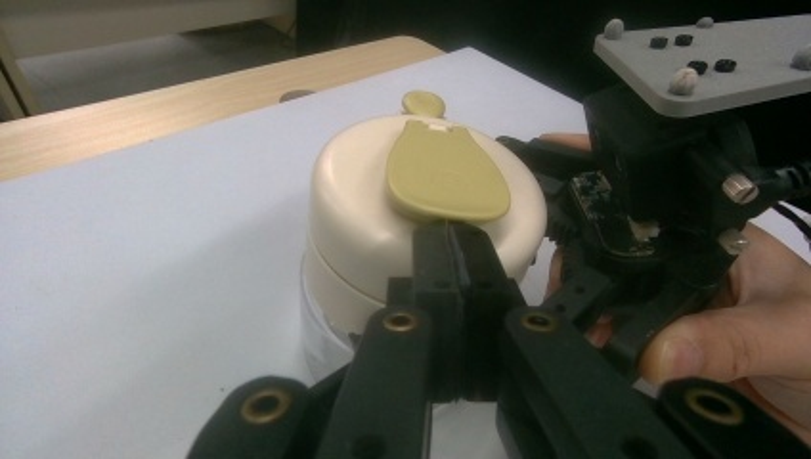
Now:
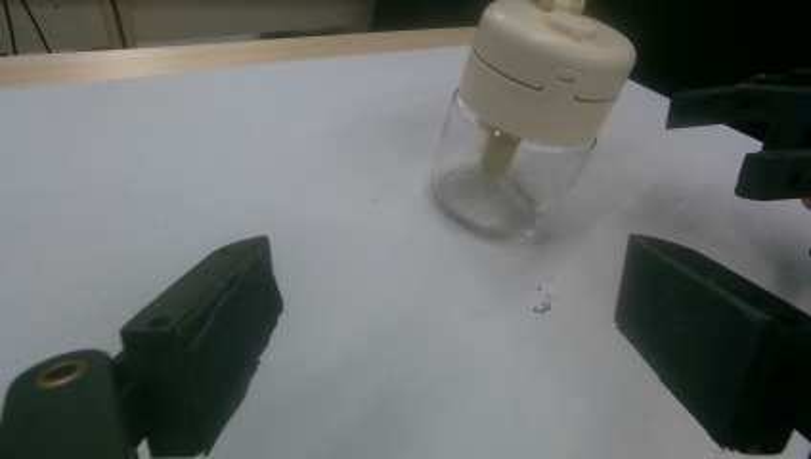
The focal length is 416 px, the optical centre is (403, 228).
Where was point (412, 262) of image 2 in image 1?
out of view
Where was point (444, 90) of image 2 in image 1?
hidden
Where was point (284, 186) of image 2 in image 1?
[84, 395]
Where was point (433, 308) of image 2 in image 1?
out of view
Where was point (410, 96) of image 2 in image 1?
[295, 176]
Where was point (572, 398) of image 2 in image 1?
out of view
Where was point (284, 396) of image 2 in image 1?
out of view
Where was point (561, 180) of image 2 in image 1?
hidden
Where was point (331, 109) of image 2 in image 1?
[181, 222]
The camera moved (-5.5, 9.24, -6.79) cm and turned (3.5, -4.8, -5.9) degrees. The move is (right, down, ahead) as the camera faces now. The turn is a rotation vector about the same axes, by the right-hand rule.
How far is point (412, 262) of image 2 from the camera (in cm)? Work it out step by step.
In image 1: out of view, so can't triangulate
Depth by eye ~ 22.3 cm
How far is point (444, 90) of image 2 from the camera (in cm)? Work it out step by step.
In image 1: hidden, so can't triangulate
Depth by eye ~ 39.4 cm
